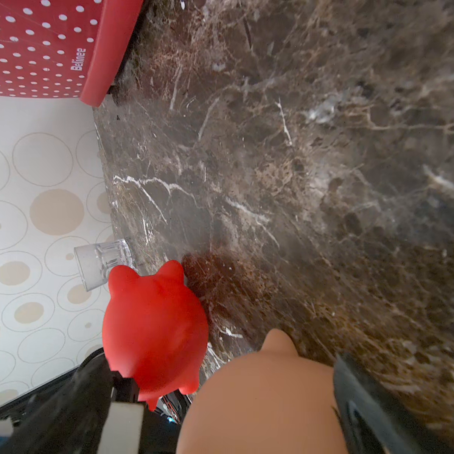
What does the red piggy bank measure across (meters)? Tell me briefly.
=> 0.099 metres, roughly.
